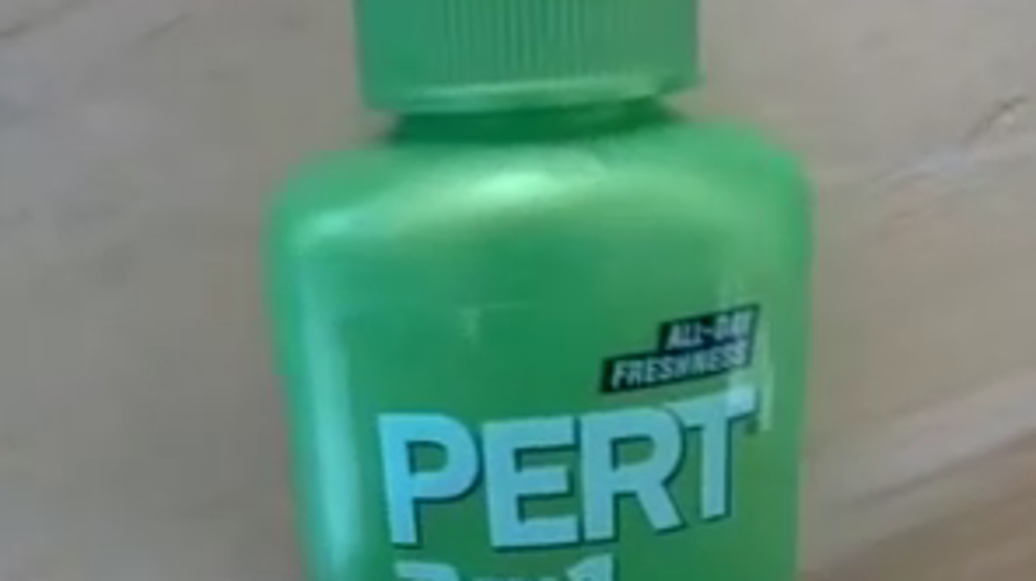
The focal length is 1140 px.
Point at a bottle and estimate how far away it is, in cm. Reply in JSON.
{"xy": [540, 264], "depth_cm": 7.0}
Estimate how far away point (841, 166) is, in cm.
9.1
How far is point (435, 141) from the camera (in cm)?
7.2
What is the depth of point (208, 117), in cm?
8.7
